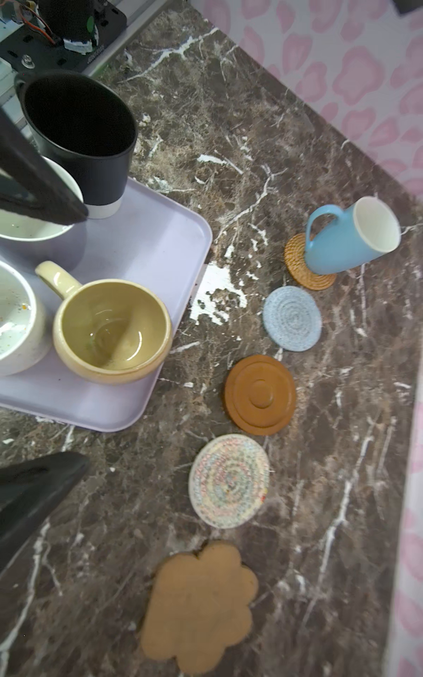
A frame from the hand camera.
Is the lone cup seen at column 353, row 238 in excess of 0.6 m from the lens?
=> no
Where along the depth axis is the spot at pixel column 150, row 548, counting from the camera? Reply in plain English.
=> The camera depth at the spot at pixel column 150, row 548 is 0.262 m.
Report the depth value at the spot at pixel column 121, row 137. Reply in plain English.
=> Judging by eye, the spot at pixel column 121, row 137 is 0.247 m from the camera.
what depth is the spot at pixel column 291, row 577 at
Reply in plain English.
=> The camera is separated from the spot at pixel column 291, row 577 by 0.311 m.
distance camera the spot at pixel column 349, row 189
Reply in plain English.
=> The range from the camera to the spot at pixel column 349, row 189 is 0.503 m.
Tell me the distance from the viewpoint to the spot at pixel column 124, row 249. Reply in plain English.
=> The camera's distance to the spot at pixel column 124, row 249 comes out to 0.310 m.
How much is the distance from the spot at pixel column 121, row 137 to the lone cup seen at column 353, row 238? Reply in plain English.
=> Measured point to point, the spot at pixel column 121, row 137 and the lone cup seen at column 353, row 238 are 0.287 m apart.
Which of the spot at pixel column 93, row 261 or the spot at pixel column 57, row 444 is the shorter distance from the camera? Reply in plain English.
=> Measured from the camera, the closer of the spot at pixel column 93, row 261 and the spot at pixel column 57, row 444 is the spot at pixel column 57, row 444.
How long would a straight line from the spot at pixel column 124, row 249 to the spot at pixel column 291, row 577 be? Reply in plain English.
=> The distance of the spot at pixel column 124, row 249 from the spot at pixel column 291, row 577 is about 0.475 m.
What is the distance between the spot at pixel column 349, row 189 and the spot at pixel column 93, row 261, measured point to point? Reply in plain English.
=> The actual distance between the spot at pixel column 349, row 189 and the spot at pixel column 93, row 261 is close to 0.509 m.
